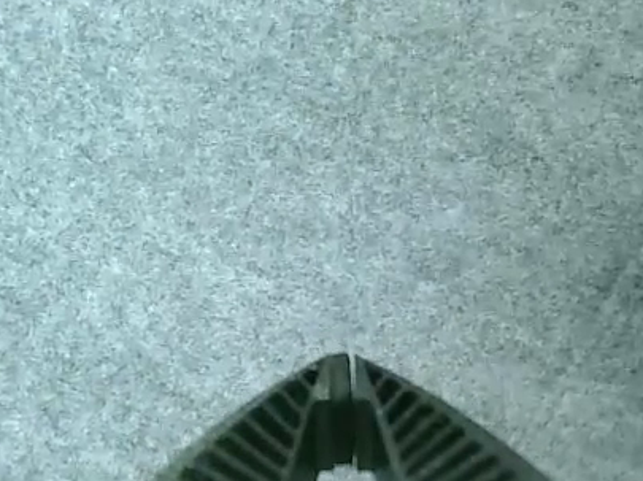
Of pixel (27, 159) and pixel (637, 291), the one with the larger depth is pixel (27, 159).
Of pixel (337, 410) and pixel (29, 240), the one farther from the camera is pixel (29, 240).
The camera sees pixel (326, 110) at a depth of 0.301 m.
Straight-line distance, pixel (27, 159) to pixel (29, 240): 0.035 m.
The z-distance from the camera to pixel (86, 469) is 0.307 m.
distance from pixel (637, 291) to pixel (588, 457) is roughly 0.067 m
